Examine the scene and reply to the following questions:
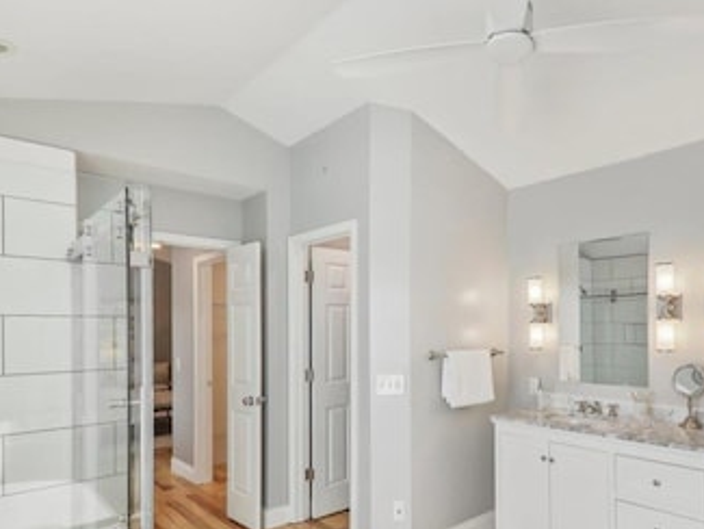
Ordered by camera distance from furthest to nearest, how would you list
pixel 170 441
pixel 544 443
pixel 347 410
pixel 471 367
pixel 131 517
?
pixel 170 441, pixel 347 410, pixel 471 367, pixel 544 443, pixel 131 517

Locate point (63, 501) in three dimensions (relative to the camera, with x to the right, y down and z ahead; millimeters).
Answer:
(-1325, 1141, 2691)

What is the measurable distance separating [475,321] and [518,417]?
2.39ft

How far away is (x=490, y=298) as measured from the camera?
3592 millimetres

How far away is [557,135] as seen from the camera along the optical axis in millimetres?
3109

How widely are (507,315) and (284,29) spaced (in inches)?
87.3

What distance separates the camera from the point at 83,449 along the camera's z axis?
8.97 feet

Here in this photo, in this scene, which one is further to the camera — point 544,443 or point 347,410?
point 347,410

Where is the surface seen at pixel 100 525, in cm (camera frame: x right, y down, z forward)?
(-111, 120, 254)

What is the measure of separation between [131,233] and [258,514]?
2.29 meters

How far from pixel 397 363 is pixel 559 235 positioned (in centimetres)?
137

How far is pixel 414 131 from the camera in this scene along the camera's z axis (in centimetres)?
331

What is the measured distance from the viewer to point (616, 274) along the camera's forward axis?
3045mm

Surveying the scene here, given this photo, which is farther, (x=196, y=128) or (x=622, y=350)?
(x=196, y=128)

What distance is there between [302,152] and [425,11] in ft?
5.52

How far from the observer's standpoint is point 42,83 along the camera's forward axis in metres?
2.99

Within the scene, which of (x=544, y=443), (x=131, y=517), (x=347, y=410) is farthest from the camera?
(x=347, y=410)

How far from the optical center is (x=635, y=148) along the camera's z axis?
115 inches

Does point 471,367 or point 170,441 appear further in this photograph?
point 170,441

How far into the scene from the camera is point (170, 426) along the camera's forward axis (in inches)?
253

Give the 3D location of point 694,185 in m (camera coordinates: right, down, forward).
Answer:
(1.85, -0.43, 2.69)

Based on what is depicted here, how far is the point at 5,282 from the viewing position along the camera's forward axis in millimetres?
2717

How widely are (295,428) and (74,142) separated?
2.11 m
